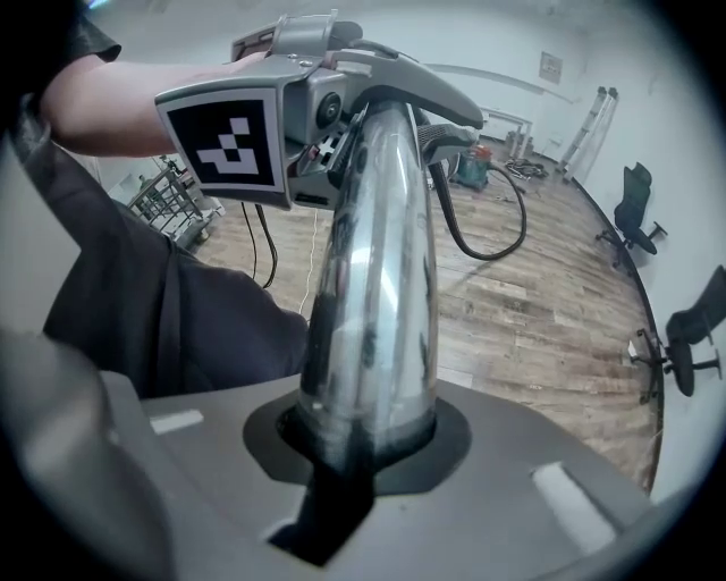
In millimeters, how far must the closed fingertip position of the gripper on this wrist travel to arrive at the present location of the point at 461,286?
995

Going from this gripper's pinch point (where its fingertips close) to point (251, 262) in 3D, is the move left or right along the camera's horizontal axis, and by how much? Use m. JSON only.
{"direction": "left", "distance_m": 0.903}

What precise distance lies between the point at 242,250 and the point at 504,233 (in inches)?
87.23

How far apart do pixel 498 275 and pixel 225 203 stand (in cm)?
340.2

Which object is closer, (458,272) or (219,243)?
(458,272)

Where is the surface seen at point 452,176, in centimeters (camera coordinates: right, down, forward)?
(91.4, -112.5, 148.3)

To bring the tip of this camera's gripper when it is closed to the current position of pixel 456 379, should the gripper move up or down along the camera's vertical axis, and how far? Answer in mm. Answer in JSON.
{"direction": "down", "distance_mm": 373}

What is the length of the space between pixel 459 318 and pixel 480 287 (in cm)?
24.8

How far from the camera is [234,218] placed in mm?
1753

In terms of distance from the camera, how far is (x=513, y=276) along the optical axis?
2.942ft

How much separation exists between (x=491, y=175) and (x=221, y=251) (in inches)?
123.21

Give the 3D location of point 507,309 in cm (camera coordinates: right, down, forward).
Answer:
(81.2, 12.9, 80.1)

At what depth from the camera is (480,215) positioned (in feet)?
4.00

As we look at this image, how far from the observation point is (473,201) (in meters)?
1.32

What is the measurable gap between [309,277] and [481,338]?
1057 millimetres

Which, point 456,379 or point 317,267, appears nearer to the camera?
point 456,379

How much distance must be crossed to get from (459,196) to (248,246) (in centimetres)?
198.4

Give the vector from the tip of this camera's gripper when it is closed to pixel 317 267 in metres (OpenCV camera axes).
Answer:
(-0.299, -0.181, 1.029)

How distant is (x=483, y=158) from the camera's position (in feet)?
3.79

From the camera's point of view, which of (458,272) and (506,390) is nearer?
(506,390)

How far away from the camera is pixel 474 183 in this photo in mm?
1364

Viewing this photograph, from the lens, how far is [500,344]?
71.6 centimetres

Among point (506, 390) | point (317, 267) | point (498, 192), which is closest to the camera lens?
point (506, 390)

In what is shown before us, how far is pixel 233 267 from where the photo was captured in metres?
1.28

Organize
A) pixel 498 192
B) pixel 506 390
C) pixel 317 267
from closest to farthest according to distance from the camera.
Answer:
pixel 506 390, pixel 317 267, pixel 498 192

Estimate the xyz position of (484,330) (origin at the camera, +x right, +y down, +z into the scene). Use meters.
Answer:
(0.628, 0.229, 0.769)

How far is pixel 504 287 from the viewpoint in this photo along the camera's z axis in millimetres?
869
